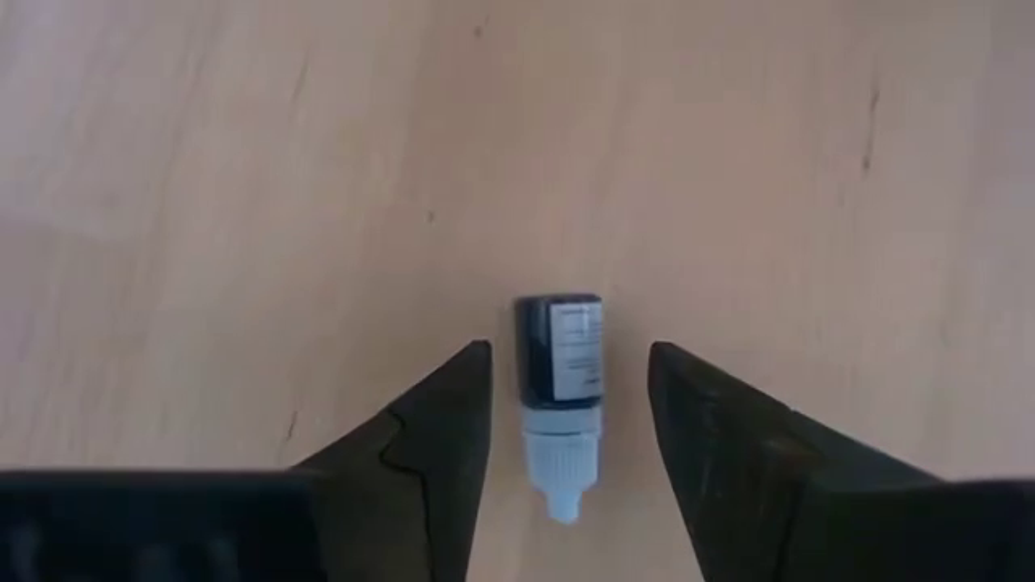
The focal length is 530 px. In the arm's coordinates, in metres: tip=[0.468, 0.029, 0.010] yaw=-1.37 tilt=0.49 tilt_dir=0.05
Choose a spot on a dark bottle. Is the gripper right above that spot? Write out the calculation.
Dark bottle: pixel (557, 364)
Where the gripper would land: (566, 380)
Error right in the picture ≈ -0.001 m
Error up in the picture ≈ 0.003 m
Picture right, in the arm's axes = (cos(yaw), sin(yaw)) = (cos(-1.37), sin(-1.37)) = (0.199, -0.980)
Picture up, in the arm's axes = (-sin(yaw), cos(yaw)) = (0.980, 0.199)
Move = error right × picture right + error up × picture up = -0.001 × (0.199, -0.980) + 0.003 × (0.980, 0.199) = (0.003, 0.002) m
Goal = tip + move = (0.468, 0.029) + (0.003, 0.002) = (0.471, 0.031) m
Distance to move = √(0.003² + 0.002²) = 0.004 m
Lined up (within 0.02 m)? 0.004 < 0.02, so yes
